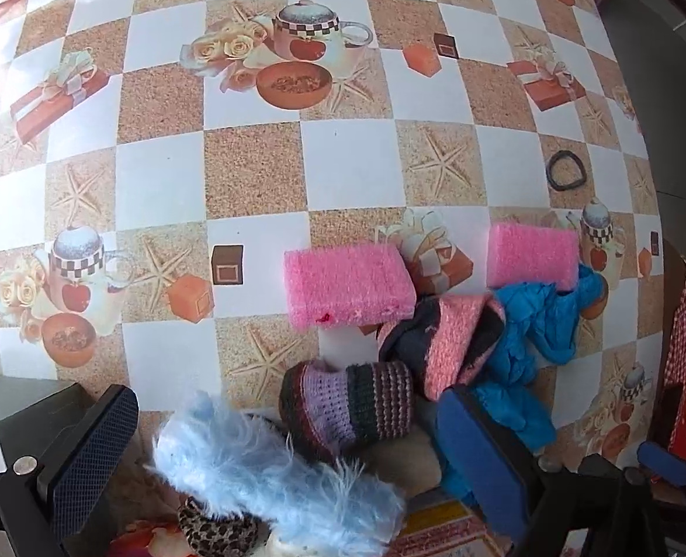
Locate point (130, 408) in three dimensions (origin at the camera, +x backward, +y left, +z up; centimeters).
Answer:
(-9.2, 6.5, -4.1)

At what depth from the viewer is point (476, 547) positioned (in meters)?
0.166

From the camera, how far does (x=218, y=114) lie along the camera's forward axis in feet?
0.714

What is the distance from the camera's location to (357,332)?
0.764 feet

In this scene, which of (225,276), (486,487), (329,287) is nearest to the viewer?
(486,487)

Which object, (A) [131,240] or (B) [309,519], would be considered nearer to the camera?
(B) [309,519]

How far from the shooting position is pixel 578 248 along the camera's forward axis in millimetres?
220

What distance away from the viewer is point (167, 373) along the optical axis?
0.697ft

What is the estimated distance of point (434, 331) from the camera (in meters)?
0.195

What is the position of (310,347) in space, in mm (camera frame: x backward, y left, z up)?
(-228, 20, -44)

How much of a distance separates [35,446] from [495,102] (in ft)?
1.331

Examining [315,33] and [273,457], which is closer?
[273,457]

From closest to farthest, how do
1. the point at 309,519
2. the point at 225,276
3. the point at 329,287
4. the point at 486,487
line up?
the point at 486,487 < the point at 309,519 < the point at 329,287 < the point at 225,276

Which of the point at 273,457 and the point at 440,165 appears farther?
the point at 440,165

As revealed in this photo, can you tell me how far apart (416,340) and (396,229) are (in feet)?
0.252

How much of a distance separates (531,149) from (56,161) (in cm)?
37.5

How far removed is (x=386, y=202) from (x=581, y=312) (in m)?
0.200

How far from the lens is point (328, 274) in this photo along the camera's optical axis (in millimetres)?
196

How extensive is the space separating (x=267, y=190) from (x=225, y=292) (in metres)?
0.071

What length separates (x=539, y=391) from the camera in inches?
10.12

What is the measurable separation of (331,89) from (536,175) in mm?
175

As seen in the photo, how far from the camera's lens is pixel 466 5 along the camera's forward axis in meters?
0.248

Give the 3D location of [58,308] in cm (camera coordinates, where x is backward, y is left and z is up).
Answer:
(-19.9, 20.3, -2.1)
